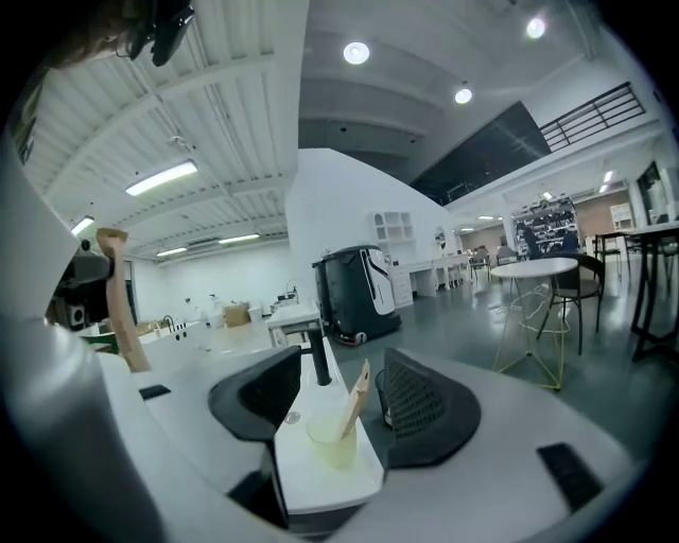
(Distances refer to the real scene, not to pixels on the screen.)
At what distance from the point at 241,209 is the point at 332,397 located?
13.203ft

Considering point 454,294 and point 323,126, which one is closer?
point 454,294

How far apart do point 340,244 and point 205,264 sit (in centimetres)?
518.3

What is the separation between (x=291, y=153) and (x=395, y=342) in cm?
251.9

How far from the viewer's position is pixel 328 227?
2948mm

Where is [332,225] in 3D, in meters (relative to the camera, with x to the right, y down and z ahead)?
(-0.181, -0.846, 2.970)

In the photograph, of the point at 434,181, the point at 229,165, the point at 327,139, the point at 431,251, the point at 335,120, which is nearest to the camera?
the point at 229,165

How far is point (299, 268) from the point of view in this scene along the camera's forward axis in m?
2.099

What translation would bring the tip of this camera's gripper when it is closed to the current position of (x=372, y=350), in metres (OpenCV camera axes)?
(0.311, 0.745, 1.370)

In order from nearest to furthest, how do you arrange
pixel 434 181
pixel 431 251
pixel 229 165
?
1. pixel 229 165
2. pixel 431 251
3. pixel 434 181

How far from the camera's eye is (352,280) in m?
1.711

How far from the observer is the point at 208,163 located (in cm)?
162.7

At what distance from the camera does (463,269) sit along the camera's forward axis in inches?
160.20

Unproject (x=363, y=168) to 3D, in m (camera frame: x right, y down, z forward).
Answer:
(0.489, -2.359, 3.334)

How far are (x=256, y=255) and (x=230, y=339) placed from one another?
304.5 centimetres

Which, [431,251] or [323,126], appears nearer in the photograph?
[431,251]

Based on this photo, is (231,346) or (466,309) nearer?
(466,309)

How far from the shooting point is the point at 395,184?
3.531 meters

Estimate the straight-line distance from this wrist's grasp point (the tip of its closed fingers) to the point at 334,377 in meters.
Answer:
0.456

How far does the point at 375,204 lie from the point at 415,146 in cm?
560.0

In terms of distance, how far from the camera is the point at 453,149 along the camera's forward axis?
14.717 feet

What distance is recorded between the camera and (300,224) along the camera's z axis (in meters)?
2.150

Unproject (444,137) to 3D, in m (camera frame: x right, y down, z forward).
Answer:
(3.928, -5.128, 4.510)

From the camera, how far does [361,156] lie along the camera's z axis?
20.801 feet

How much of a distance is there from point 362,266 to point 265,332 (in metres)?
3.266

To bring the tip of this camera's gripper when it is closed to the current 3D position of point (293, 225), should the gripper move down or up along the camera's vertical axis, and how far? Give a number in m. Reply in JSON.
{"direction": "up", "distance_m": 0.671}

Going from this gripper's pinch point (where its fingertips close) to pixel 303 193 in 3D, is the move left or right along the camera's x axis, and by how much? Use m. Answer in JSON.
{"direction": "left", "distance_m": 0.557}
